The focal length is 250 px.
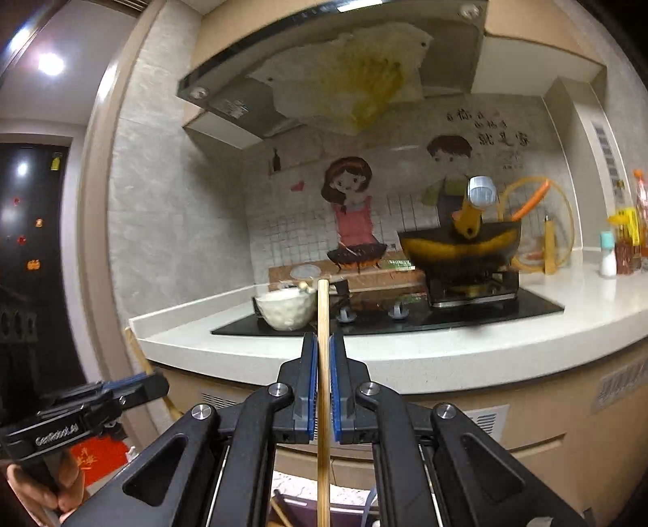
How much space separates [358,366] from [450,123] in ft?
3.055

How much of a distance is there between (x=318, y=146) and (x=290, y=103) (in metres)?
0.235

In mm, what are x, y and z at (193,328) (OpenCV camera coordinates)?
(-325, 136, 561)

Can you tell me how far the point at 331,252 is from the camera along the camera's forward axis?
902 mm

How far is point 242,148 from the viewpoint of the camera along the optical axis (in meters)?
0.977

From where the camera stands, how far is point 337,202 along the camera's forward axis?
0.870m

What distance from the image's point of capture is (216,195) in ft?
2.753

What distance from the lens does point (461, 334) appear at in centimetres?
28.7

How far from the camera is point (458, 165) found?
70.2 centimetres

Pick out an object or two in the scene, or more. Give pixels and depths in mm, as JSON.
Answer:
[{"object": "dark wok", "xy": [462, 247], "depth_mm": 395}]

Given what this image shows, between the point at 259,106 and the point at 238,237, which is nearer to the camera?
the point at 259,106

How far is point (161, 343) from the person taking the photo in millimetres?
436

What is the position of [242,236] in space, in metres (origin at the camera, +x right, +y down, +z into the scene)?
(-0.327, -0.158, 0.978)

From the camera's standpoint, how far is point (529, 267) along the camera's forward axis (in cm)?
61.6

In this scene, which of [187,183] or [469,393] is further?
[187,183]

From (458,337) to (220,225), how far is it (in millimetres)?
844

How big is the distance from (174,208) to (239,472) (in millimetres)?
792

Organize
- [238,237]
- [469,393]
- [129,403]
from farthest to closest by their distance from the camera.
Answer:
[238,237] → [469,393] → [129,403]
